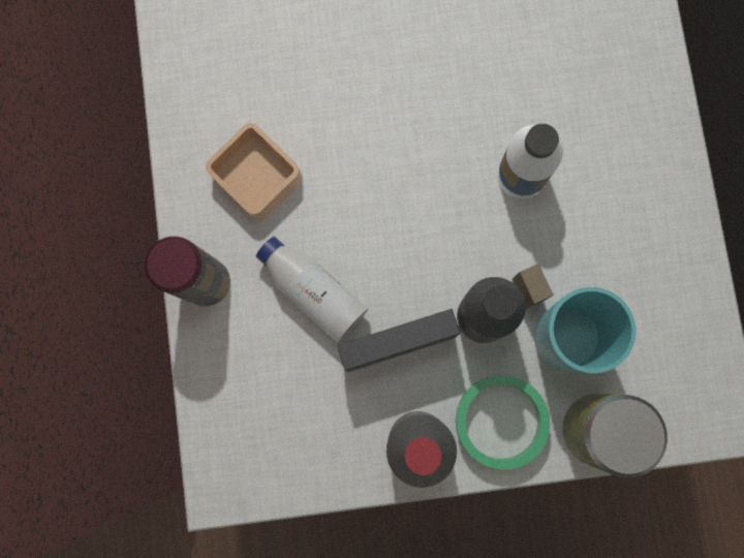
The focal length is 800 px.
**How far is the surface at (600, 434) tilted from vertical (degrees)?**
about 90 degrees

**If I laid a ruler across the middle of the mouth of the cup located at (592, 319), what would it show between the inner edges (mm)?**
about 70 millimetres

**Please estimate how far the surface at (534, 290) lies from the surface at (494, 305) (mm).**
about 104 millimetres

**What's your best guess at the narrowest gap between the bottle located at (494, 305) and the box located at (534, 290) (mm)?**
about 15 millimetres

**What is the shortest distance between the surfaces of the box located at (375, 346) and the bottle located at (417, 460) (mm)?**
about 59 millimetres

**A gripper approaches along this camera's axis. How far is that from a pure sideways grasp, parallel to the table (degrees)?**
about 82 degrees

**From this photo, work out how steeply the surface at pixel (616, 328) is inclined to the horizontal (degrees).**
about 88 degrees

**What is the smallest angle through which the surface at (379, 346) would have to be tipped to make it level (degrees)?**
about 0 degrees

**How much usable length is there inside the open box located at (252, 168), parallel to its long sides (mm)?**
about 69 millimetres

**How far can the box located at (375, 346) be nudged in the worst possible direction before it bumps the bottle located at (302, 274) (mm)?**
about 6 millimetres

